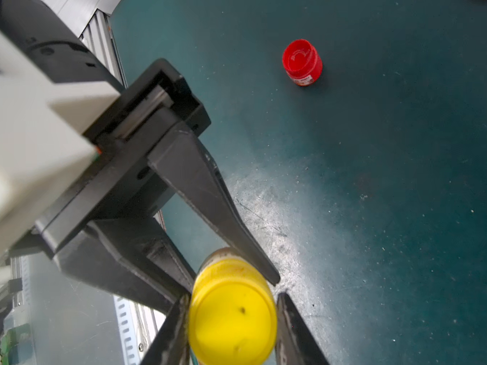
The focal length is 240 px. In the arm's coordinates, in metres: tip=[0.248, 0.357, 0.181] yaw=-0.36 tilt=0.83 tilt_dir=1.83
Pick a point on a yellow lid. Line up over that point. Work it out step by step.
Yellow lid: pixel (232, 332)
Spot straight below the gripper: (228, 308)
Offset right in the image ≈ 0.011 m
Offset up in the image ≈ 0.000 m
Image right, in the arm's axes = (cos(yaw), sin(yaw)) = (cos(-0.36), sin(-0.36)) = (0.936, -0.352)
Image up, in the arm's axes = (-sin(yaw), cos(yaw)) = (0.352, 0.936)
Move = offset right · image right + offset up · image up = 0.011 · (0.936, -0.352) + 0.000 · (0.352, 0.936) = (0.010, -0.004) m
Goal = tip + move = (0.248, 0.357) + (0.010, -0.004) = (0.258, 0.353) m
Length of the move = √(0.010² + (-0.004)²) = 0.011 m
Already lined up (within 0.02 m)? 0.011 < 0.02, so yes
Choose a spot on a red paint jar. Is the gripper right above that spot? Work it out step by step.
Red paint jar: pixel (301, 59)
Spot straight below the gripper: (228, 308)
Offset right in the image ≈ 0.000 m
Offset up in the image ≈ 0.174 m
Image right, in the arm's axes = (cos(yaw), sin(yaw)) = (cos(-0.36), sin(-0.36)) = (0.936, -0.352)
Image up, in the arm's axes = (-sin(yaw), cos(yaw)) = (0.352, 0.936)
Move = offset right · image right + offset up · image up = 0.000 · (0.936, -0.352) + 0.174 · (0.352, 0.936) = (0.061, 0.163) m
Goal = tip + move = (0.248, 0.357) + (0.061, 0.163) = (0.309, 0.520) m
Length of the move = √(0.061² + 0.163²) = 0.174 m
Lined up (within 0.02 m)? 0.174 ≥ 0.02, so no
